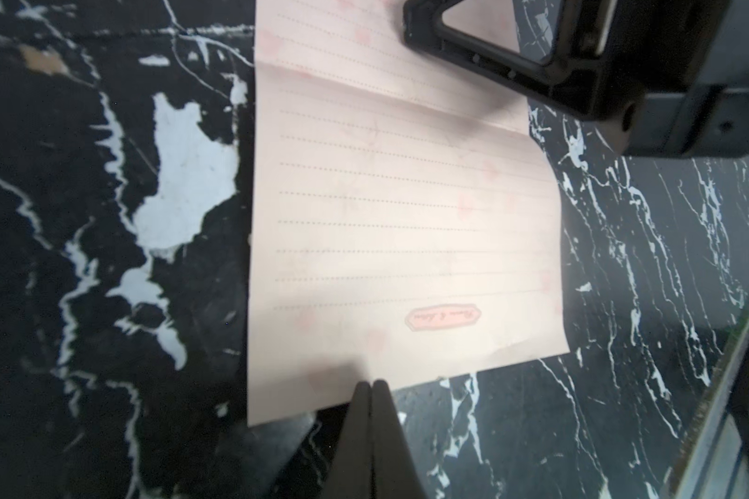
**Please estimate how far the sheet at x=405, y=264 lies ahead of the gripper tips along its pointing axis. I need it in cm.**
3.3

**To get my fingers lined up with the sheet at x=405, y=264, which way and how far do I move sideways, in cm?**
right 1.2

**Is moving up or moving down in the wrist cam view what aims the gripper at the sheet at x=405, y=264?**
up

